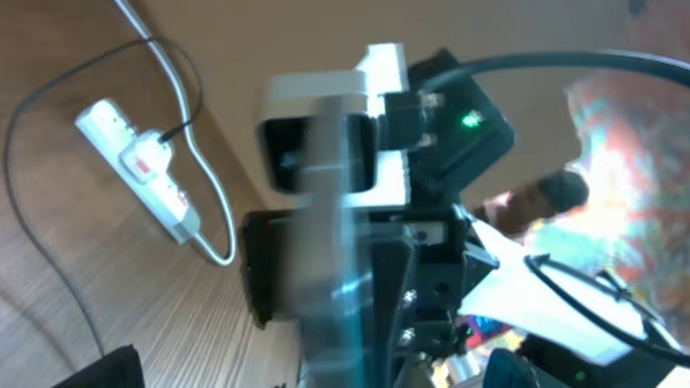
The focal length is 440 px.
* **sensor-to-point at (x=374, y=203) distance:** 190 millimeters
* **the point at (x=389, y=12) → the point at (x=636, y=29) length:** 2004 millimeters
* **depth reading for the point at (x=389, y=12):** 818 millimeters
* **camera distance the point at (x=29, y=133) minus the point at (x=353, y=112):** 271 millimeters
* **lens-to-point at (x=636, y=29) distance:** 2232 millimeters
